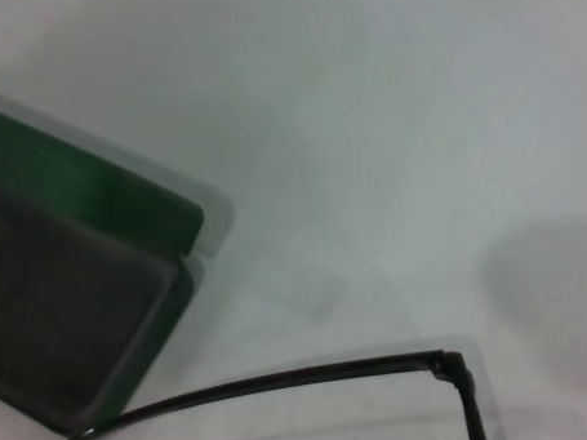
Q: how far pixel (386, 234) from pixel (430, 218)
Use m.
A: ~0.016 m
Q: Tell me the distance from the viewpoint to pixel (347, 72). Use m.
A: The depth is 0.295 m.
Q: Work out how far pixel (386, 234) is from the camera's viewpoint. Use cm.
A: Close to 26.5 cm.
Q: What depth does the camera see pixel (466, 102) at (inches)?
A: About 11.1 in from the camera.
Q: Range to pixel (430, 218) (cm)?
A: Somewhere near 26.5 cm.
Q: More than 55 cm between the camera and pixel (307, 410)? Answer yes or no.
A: No.
